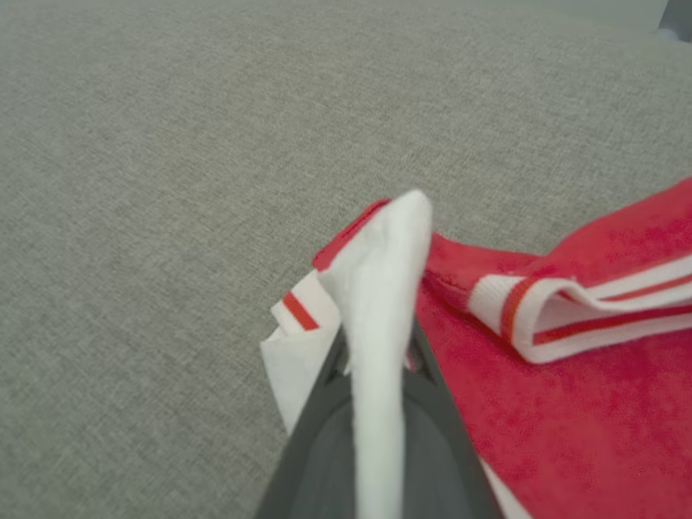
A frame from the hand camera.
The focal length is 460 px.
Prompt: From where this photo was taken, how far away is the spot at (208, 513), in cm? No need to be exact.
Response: 11 cm

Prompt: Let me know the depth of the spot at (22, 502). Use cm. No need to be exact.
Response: 11 cm

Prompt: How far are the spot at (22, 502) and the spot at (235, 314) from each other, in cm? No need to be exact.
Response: 7 cm

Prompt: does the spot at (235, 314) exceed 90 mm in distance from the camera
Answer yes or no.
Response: Yes

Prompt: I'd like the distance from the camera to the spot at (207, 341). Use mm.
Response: 134 mm

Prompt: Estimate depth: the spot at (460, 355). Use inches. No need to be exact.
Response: 4 in

